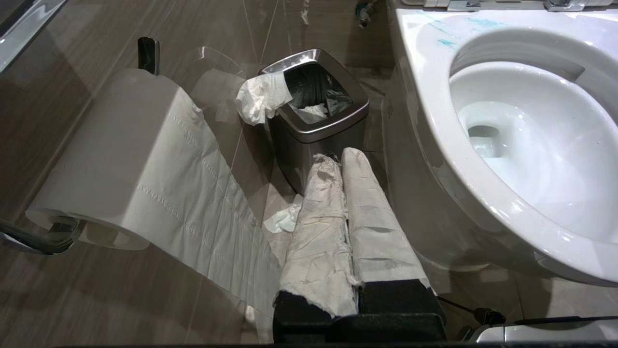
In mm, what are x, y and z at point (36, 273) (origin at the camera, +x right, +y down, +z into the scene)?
(-192, 69, 226)

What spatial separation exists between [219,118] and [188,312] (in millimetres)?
307

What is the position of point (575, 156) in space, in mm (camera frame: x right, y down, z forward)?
(476, -37, 556)

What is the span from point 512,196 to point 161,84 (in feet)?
1.283

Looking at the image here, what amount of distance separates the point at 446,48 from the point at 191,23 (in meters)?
0.406

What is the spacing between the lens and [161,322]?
0.390 metres

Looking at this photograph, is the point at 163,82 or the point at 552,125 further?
the point at 552,125

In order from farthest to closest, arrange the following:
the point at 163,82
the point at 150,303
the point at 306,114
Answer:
the point at 306,114
the point at 150,303
the point at 163,82

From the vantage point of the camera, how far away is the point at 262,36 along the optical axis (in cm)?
77.4

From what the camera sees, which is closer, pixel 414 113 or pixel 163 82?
pixel 163 82

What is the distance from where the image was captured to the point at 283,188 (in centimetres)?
91.3

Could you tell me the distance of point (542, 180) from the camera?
1.861ft

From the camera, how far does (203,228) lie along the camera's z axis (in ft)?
0.851

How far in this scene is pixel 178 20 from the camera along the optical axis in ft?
1.268

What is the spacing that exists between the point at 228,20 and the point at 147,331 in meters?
0.486

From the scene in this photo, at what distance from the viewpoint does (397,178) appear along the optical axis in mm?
818

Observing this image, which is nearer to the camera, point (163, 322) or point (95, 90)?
point (95, 90)

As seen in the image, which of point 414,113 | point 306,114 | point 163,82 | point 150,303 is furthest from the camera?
point 306,114

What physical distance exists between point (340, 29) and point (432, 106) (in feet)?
2.270

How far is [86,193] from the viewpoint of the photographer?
16.7cm

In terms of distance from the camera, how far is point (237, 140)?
64.5 cm

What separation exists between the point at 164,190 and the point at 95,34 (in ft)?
0.542

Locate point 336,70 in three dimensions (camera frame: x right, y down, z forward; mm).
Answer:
(67, -239, 712)
